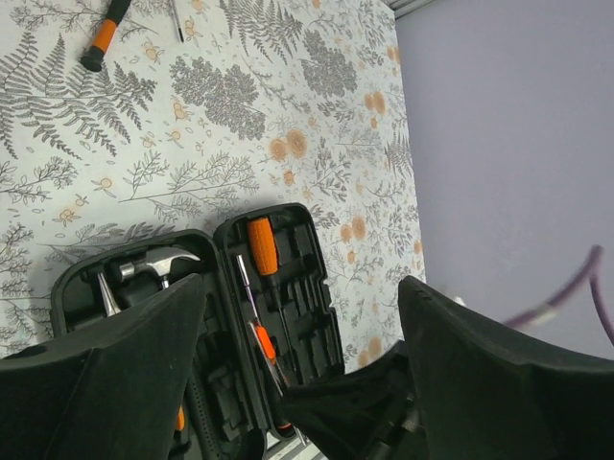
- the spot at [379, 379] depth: 28.1 cm
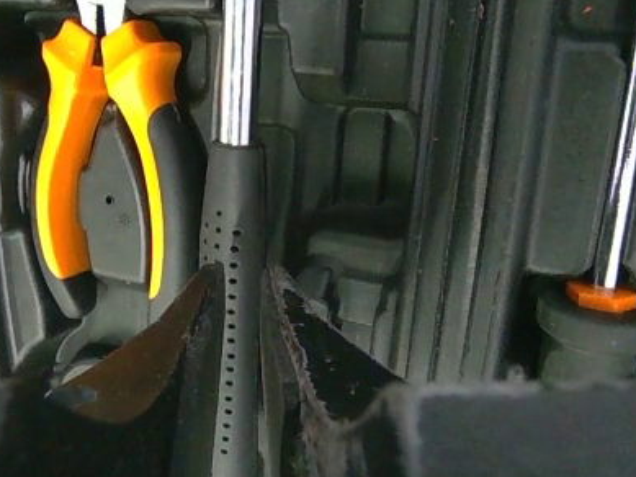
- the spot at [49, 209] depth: 18.6 cm
